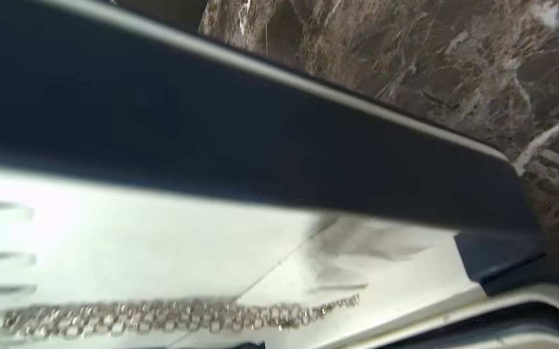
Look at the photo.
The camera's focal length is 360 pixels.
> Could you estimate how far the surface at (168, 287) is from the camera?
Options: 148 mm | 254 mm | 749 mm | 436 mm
148 mm
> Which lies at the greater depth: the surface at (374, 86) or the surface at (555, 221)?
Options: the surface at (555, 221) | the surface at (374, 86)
the surface at (374, 86)
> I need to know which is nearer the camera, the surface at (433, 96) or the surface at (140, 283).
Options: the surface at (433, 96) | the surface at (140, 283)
the surface at (140, 283)
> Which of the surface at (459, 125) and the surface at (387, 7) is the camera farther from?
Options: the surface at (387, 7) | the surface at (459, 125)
the surface at (387, 7)
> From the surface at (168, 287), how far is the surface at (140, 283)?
10 mm.
